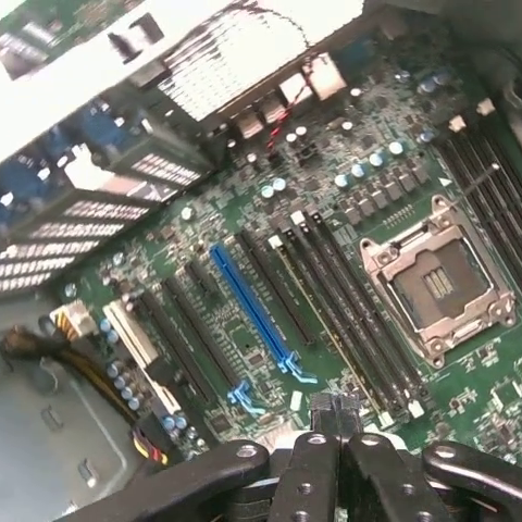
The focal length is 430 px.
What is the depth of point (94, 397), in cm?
29.0
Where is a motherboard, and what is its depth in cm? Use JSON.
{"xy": [376, 250], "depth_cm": 28.8}
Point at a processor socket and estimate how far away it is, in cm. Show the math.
Pixel: (436, 276)
Edge pixels: (408, 230), (472, 336)
Span in the image = sqrt((472 - 408)**2 + (336 - 230)**2) = 124 px
True span ~ 8.3 cm
Depth = focal length * true span / span in the image = 430 * 8.3 / 124 = 28.8 cm
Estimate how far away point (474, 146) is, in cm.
28.0
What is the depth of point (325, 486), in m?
0.08
